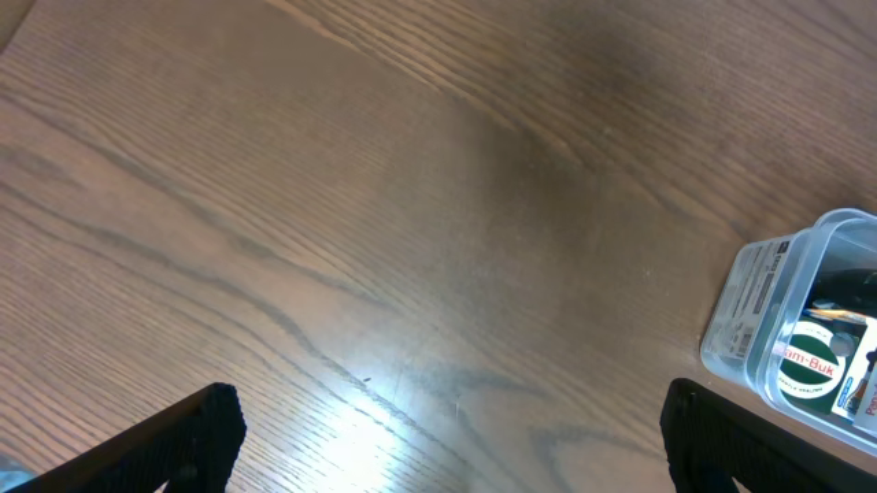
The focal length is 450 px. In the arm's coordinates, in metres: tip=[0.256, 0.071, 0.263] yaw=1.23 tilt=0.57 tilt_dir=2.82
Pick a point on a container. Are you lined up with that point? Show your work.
Container: pixel (777, 267)
Going straight down, the gripper lands at: (445, 325)
Offset right in the image: about 0.226 m
Offset up in the image: about 0.044 m
Image right, in the arm's axes = (cos(yaw), sin(yaw)) = (cos(1.23), sin(1.23)) = (0.334, 0.942)
Image up, in the arm's axes = (-sin(yaw), cos(yaw)) = (-0.942, 0.334)
Move = offset right * image right + offset up * image up = 0.226 * (0.334, 0.942) + 0.044 * (-0.942, 0.334) = (0.034, 0.228) m
Goal = tip + move = (0.256, 0.071) + (0.034, 0.228) = (0.290, 0.299) m
Length of the move = sqrt(0.034^2 + 0.228^2) = 0.231 m
Lined up (within 0.02 m)? 0.231 >= 0.02, so no
